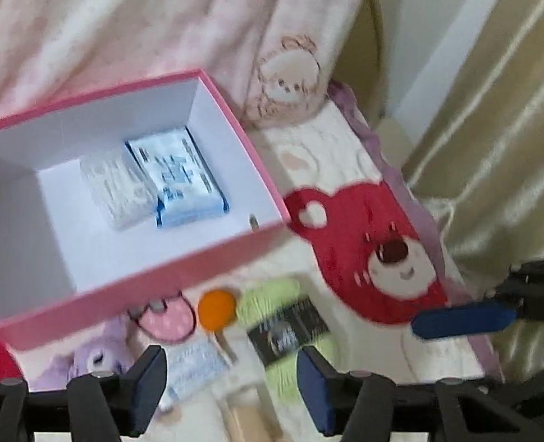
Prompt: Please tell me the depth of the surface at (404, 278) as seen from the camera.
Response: 52.1 centimetres

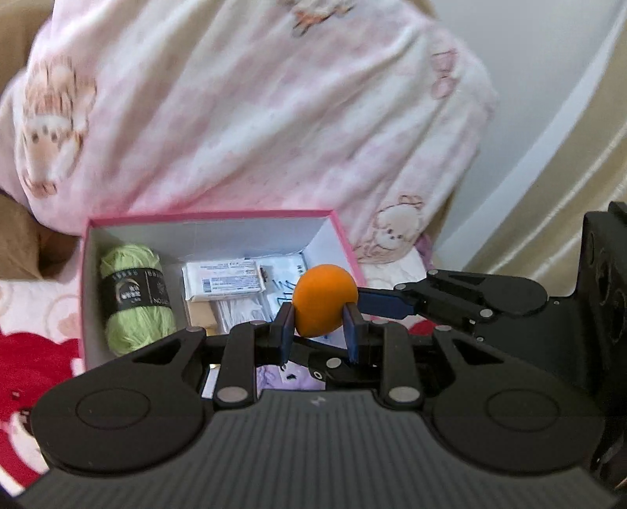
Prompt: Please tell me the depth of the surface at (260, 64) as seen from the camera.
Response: 24.3 centimetres

